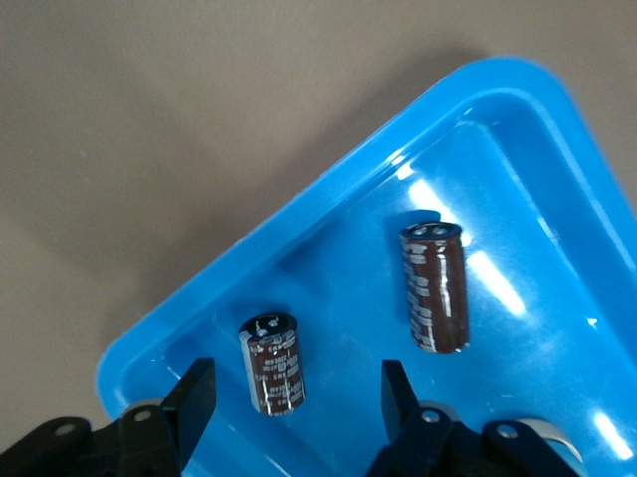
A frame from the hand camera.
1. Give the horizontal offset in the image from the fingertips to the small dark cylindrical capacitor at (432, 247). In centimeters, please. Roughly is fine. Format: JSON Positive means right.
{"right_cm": 6}
